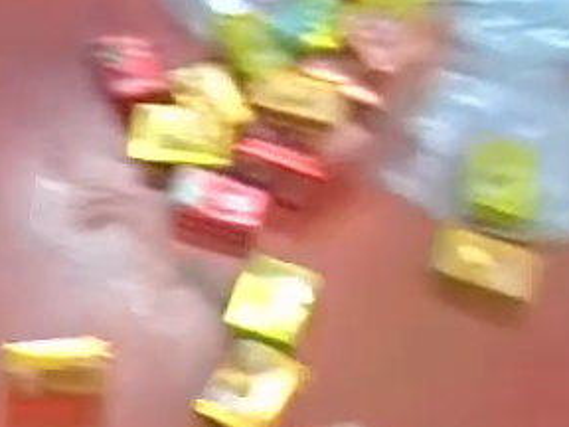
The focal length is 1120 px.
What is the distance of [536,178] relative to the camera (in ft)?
1.092

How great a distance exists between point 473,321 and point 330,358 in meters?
0.041

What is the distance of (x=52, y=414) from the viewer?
0.273 metres

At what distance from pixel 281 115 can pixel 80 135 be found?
0.061 meters

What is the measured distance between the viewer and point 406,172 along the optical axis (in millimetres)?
327

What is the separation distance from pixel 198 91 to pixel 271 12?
45mm

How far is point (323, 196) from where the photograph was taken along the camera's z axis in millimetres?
316

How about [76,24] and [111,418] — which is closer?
[111,418]

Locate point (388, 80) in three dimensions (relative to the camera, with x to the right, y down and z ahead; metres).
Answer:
(0.030, -0.039, 0.335)

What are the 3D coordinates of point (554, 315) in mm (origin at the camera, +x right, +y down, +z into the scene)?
(70, 27, 306)

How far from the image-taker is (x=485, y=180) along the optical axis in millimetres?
330

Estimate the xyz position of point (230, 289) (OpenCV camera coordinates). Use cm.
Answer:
(-1.5, 2.0, 30.0)

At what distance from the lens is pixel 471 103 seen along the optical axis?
0.347 metres

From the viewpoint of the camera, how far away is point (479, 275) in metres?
0.310

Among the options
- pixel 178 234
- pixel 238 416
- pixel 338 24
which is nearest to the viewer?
pixel 238 416

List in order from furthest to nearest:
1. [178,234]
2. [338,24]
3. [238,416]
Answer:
[338,24], [178,234], [238,416]

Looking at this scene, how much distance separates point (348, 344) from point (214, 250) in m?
0.048

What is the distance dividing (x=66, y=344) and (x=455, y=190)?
0.398 ft

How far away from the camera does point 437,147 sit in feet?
1.098

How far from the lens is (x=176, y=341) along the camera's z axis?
0.950 feet

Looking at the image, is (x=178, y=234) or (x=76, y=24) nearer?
(x=178, y=234)

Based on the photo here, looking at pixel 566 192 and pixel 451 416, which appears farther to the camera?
pixel 566 192
